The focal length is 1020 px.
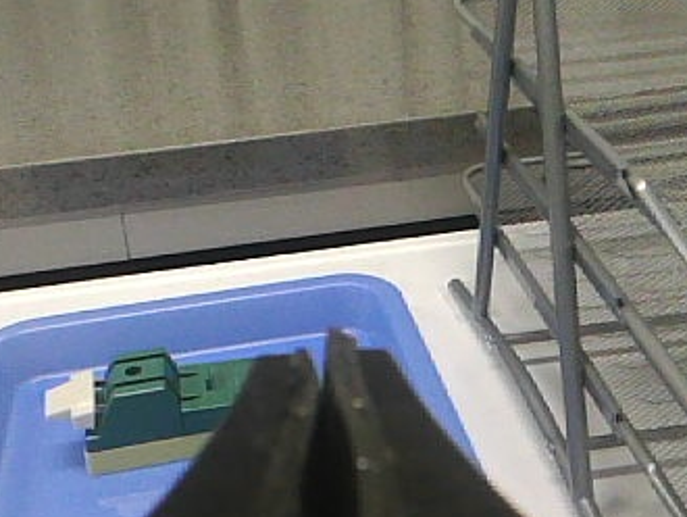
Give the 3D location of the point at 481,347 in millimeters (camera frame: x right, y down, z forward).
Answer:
(85, 54, 636)

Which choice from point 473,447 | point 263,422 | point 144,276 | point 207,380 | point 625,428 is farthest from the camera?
point 144,276

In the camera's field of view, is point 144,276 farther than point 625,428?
Yes

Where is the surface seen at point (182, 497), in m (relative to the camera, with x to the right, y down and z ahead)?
(-0.013, 0.019, 0.085)

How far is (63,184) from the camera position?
0.702m

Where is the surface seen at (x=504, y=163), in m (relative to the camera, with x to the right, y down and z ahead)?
(0.088, -0.052, 0.558)

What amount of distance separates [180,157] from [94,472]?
0.243m

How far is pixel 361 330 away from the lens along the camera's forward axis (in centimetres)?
64.9

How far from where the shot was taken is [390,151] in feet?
2.398

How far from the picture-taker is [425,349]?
0.582 metres

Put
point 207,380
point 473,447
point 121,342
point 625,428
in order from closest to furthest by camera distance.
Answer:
point 625,428
point 473,447
point 207,380
point 121,342

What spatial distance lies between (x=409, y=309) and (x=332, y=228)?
159 millimetres

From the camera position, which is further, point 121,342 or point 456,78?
point 456,78

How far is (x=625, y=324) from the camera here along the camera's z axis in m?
0.418

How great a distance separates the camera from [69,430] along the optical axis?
58.4cm

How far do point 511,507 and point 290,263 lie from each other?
2.167 ft

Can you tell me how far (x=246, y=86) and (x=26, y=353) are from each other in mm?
289

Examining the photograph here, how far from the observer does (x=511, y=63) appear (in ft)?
1.685

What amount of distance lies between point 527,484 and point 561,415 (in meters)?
0.049

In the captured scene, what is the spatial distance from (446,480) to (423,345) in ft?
1.649

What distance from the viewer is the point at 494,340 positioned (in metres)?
0.611

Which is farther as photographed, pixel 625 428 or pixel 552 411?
pixel 552 411

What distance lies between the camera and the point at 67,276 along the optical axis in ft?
2.447
